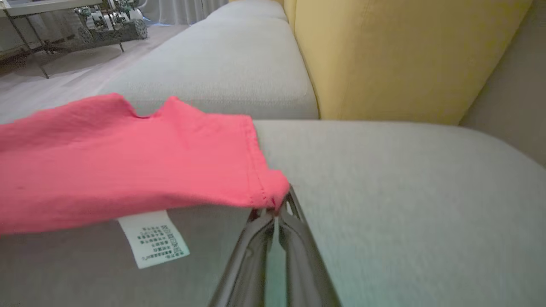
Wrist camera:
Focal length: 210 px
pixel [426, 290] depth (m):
0.141
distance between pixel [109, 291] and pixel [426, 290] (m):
0.214
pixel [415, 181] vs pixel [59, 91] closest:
pixel [415, 181]
